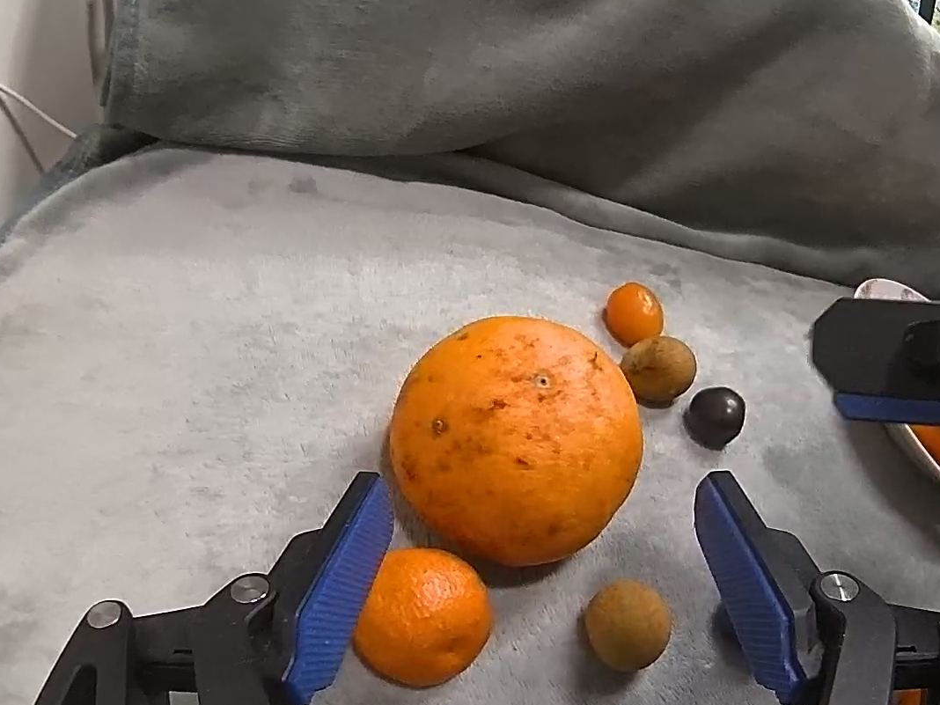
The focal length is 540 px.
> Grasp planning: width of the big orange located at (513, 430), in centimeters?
around 6.8 cm
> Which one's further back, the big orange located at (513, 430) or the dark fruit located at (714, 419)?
the dark fruit
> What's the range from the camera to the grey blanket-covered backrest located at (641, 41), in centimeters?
around 21.6 cm
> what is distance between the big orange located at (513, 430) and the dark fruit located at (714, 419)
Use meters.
around 0.104 m
